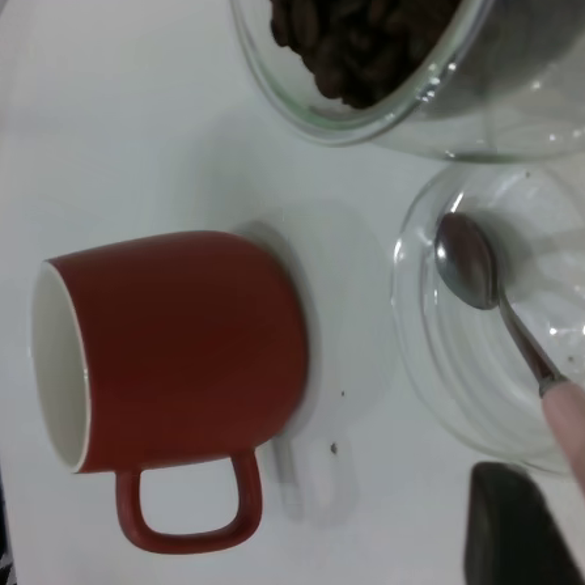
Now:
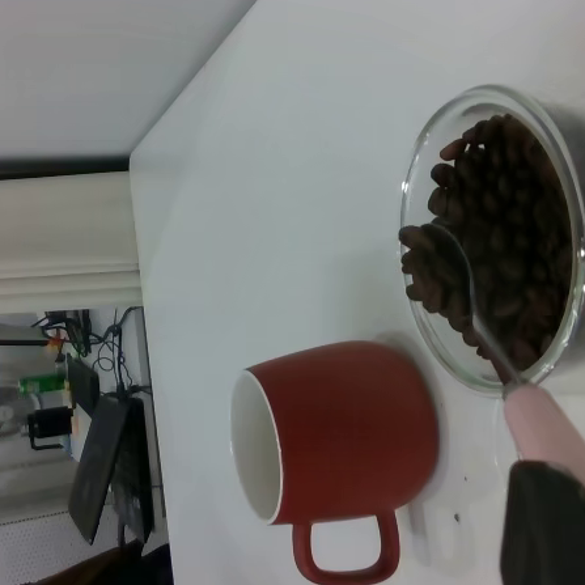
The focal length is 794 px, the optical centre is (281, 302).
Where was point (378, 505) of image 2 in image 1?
[231, 442]
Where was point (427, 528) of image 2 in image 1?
[297, 471]
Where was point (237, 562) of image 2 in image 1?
[84, 564]
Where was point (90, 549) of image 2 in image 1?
out of view
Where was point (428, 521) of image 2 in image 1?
[298, 462]
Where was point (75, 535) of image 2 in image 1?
out of view
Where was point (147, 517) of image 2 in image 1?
out of view
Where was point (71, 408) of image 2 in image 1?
out of view
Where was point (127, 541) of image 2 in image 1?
out of view
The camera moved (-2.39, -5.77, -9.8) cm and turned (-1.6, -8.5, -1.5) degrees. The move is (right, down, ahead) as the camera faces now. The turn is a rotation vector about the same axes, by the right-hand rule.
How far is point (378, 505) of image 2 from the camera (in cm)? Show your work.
Same point in image 1: (231, 442)
Lens distortion: small
Corrected for the turn = (231, 442) rotated by (1.6, 8.5, 1.5) degrees = (346, 420)
Shift in y = 420 - 505 = -85 px
Pixels from centre = 420 - 302 = 118 px
Depth = (focal length * move down - pixels from centre * move ahead) / shift = (794 * (-5.77) - 118 * (-9.8)) / (-85) = (-4581.38 - (-1156.4)) / (-85) = -3424.98 / (-85) = 40.3 cm
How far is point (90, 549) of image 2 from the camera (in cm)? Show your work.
Same point in image 1: out of view, so can't triangulate
Estimated depth ≈ 287.7 cm
